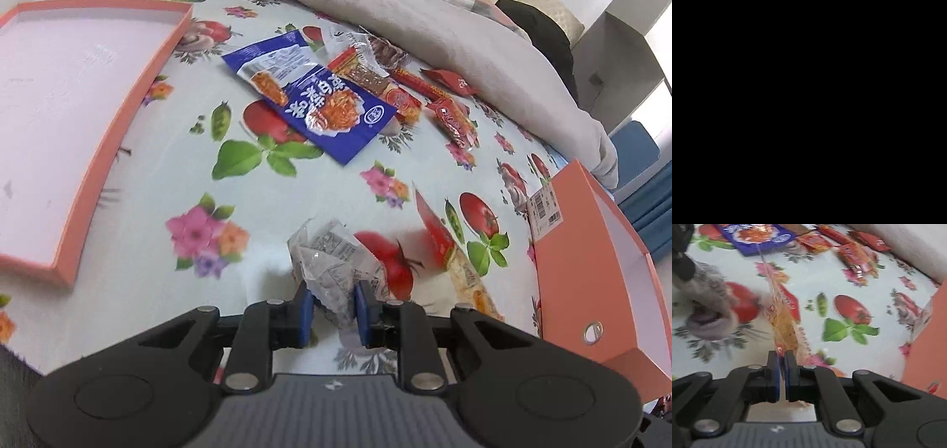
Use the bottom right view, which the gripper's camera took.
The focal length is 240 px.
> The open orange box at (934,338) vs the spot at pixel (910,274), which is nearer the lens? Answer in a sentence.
The nearer to the camera, of the open orange box at (934,338) and the spot at pixel (910,274), is the open orange box at (934,338).
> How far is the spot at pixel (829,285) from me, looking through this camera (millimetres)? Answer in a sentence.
From the lens, the spot at pixel (829,285) is about 388 millimetres away.
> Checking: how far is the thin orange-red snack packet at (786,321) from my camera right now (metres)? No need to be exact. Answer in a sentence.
The thin orange-red snack packet at (786,321) sits 0.16 metres from the camera.
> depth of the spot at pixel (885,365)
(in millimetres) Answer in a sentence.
The spot at pixel (885,365) appears at a camera distance of 317 millimetres.
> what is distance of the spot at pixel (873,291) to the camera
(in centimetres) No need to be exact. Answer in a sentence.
Looking through the camera, the spot at pixel (873,291) is about 44 centimetres away.
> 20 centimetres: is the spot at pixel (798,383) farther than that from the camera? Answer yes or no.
No
